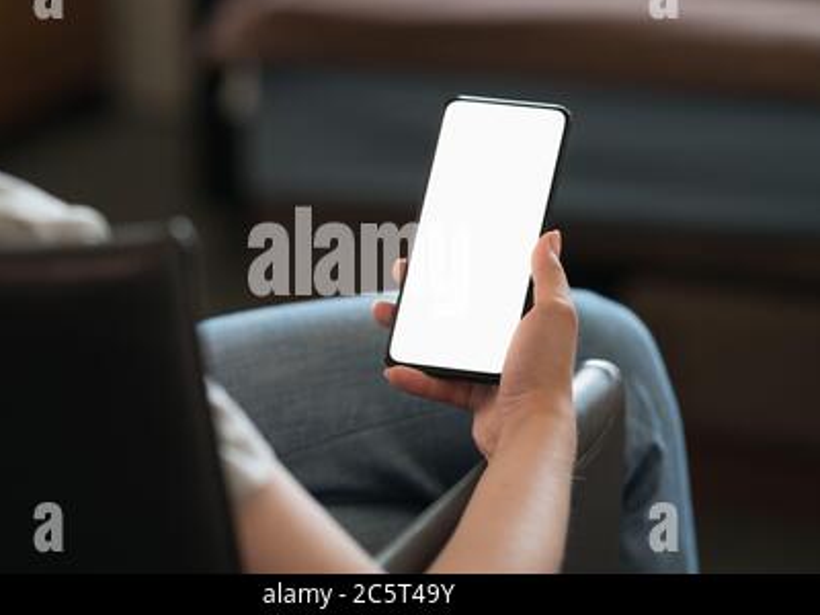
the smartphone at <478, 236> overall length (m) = 0.15
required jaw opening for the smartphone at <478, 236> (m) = 0.06
